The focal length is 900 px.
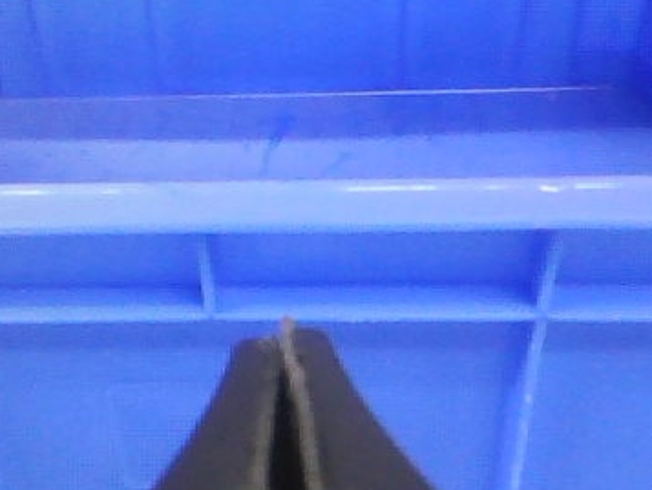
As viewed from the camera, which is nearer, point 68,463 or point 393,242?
point 393,242

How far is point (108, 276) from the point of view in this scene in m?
0.19

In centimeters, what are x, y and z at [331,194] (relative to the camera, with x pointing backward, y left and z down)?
(-17.5, -0.1, -1.0)

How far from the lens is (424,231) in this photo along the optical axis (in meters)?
0.17

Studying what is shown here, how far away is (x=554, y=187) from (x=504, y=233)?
0.042ft

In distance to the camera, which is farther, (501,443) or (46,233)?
(501,443)

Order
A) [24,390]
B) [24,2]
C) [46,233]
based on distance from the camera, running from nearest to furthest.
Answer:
[46,233], [24,390], [24,2]

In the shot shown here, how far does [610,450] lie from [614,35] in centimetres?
32.1

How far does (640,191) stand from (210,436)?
0.379ft

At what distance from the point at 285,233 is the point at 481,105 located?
1.149 ft

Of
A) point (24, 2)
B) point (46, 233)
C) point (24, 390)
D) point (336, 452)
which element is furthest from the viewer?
point (24, 2)

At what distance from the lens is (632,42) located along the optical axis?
0.49m

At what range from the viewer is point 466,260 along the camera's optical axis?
185 millimetres

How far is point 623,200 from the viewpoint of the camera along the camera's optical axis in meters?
0.17

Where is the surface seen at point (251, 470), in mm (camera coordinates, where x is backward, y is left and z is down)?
(-83, 7, 20)

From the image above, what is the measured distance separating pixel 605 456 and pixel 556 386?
0.03 m

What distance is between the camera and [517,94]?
50.7 cm

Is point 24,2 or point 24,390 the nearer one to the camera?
point 24,390

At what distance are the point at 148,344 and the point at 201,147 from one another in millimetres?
280

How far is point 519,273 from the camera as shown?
0.19 m

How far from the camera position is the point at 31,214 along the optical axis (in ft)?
0.56

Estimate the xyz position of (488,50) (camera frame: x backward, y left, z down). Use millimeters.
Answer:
(-494, -89, -107)

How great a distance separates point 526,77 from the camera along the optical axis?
50.6 centimetres
